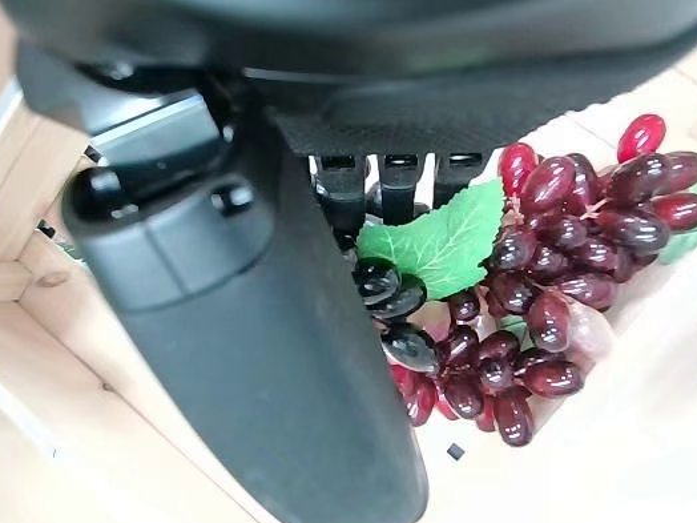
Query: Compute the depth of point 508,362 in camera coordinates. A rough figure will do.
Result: 18 cm
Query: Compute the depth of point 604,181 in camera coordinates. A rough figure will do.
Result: 18 cm
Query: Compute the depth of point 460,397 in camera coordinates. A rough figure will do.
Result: 19 cm
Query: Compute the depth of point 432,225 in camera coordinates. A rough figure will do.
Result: 12 cm
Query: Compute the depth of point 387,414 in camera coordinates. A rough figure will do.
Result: 8 cm
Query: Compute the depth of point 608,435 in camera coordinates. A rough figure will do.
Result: 17 cm
